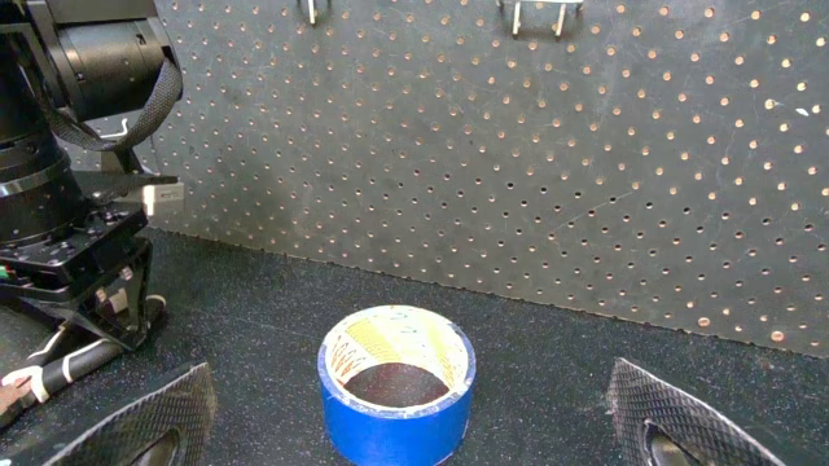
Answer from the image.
- Check whether the tape roll seen at (393,337) sits less than 100 millimeters away from the jaw tips.
- no
